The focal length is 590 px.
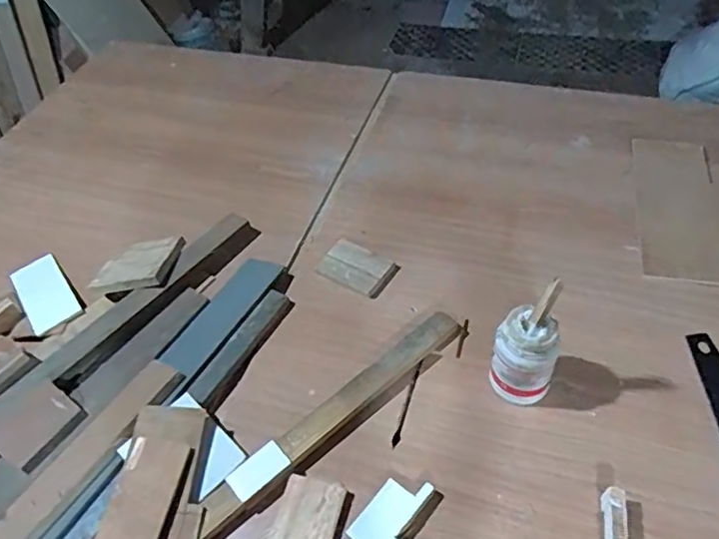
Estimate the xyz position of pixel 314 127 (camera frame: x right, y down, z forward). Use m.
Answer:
(-0.094, -0.295, 1.231)

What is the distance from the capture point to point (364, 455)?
0.769m

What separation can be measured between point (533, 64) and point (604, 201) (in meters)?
1.863

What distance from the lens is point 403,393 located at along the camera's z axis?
81.9cm

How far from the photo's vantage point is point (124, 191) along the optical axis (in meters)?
1.215

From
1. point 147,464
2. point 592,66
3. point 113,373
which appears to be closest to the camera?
point 147,464

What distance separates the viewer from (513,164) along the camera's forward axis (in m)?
1.115

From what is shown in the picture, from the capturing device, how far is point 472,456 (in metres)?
0.763

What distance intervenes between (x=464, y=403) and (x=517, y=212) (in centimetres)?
39.1

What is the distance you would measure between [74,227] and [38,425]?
49.2 centimetres

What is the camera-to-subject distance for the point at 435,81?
130.3cm

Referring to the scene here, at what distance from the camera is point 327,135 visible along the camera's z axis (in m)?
1.212

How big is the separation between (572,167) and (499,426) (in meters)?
0.544

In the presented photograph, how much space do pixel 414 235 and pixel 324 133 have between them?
1.127ft

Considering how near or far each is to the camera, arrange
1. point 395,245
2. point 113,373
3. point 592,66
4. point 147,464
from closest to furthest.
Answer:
point 147,464, point 113,373, point 395,245, point 592,66

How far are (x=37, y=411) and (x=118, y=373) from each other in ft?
0.380

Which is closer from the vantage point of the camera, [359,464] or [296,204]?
[359,464]

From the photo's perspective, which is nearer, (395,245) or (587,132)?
(395,245)

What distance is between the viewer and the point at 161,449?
75.5 centimetres

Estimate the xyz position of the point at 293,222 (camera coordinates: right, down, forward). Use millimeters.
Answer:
(-118, -84, 1053)

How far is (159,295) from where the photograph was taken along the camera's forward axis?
0.937 metres

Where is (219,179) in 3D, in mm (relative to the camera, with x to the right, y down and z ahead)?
(-284, -183, 1200)

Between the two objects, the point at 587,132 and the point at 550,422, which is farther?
the point at 587,132
